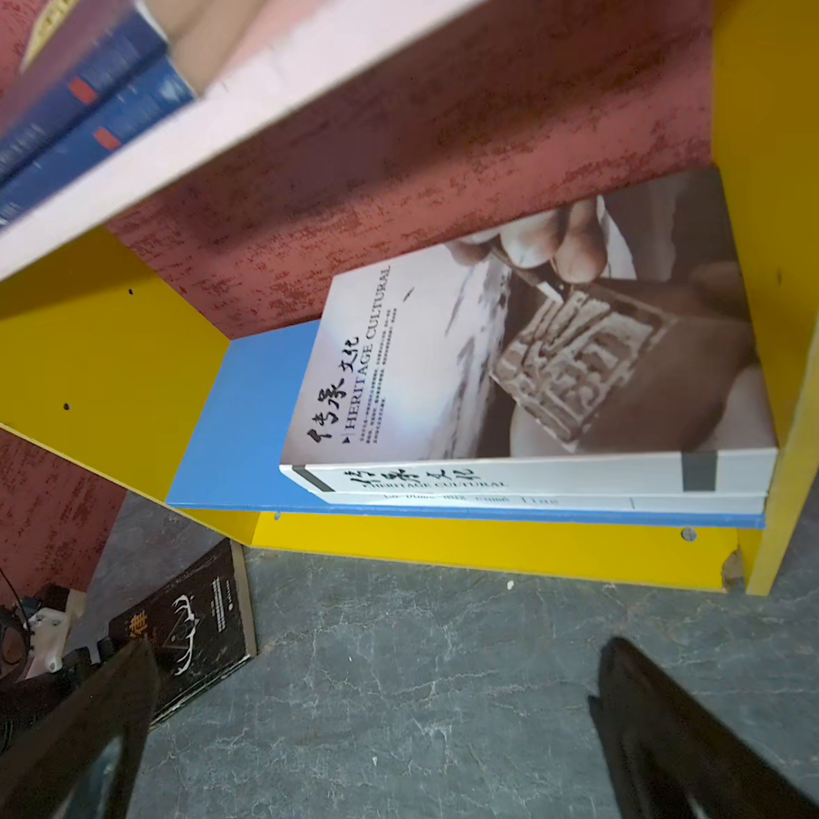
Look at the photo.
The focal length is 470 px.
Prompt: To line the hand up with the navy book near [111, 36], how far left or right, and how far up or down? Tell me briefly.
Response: Slide 5.9 cm left and 11.1 cm up.

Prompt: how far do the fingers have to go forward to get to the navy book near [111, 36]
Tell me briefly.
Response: Looks like 6.6 cm.

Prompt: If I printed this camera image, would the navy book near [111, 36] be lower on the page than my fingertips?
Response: No.

